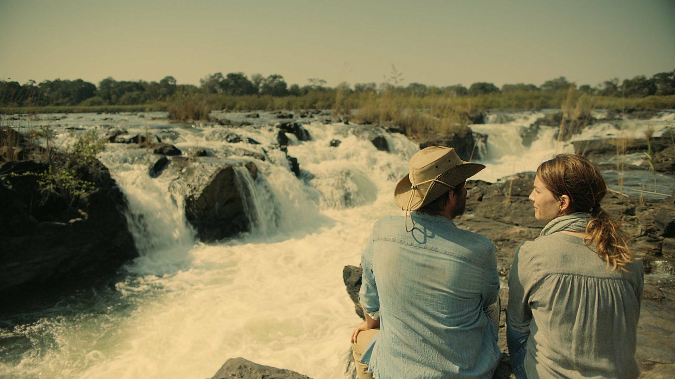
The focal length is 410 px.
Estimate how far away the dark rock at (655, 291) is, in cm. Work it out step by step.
Edge pixels: (642, 292), (665, 296)
Actual size ≈ 20.1 cm
Size in pixels = sqrt((665 - 642)^2 + (296 - 292)^2) = 23 px
Distance from the camera = focal length * actual size / size in pixels = 410 * 20.1 / 23 = 358.3 cm
